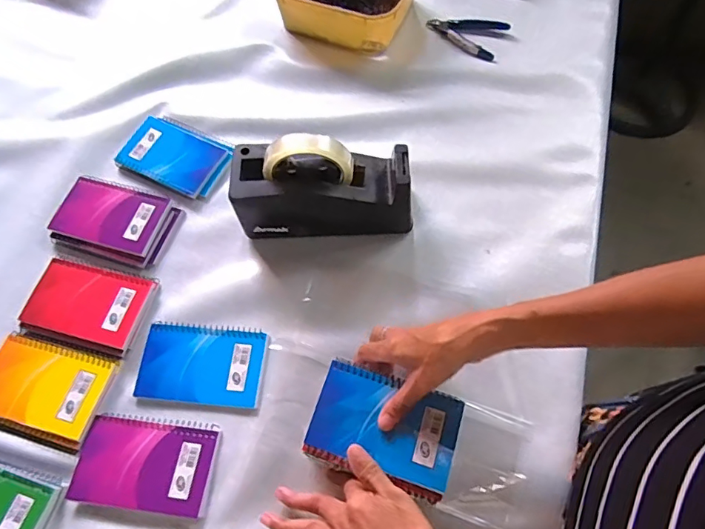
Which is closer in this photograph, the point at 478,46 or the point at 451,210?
the point at 451,210

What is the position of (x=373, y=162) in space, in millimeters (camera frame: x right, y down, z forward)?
(24, -117, 560)

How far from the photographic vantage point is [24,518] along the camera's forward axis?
46.3cm

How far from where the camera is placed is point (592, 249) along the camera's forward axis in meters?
0.573

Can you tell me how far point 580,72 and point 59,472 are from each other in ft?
2.642

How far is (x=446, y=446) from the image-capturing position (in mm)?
437

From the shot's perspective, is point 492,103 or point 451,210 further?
point 492,103

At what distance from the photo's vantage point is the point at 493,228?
1.957ft

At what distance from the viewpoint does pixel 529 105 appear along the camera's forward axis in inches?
26.77

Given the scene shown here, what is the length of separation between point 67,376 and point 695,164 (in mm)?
1947

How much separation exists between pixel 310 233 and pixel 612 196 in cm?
129.2

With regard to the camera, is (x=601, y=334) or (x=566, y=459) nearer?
(x=601, y=334)

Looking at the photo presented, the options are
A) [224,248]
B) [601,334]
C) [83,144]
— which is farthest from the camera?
[83,144]

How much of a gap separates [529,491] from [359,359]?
7.98 inches

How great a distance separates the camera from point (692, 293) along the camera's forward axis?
34.7 cm

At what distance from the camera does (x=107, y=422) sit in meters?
0.504

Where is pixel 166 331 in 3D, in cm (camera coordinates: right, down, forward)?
(-20.8, 7.5, 54.5)

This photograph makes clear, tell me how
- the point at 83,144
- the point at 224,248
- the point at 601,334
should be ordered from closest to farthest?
the point at 601,334, the point at 224,248, the point at 83,144

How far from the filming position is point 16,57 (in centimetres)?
76.0

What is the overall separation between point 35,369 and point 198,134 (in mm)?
348

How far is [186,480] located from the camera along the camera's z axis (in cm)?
47.9

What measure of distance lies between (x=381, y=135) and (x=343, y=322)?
0.881ft

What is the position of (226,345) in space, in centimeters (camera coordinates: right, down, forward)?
(-13.9, 9.0, 53.9)
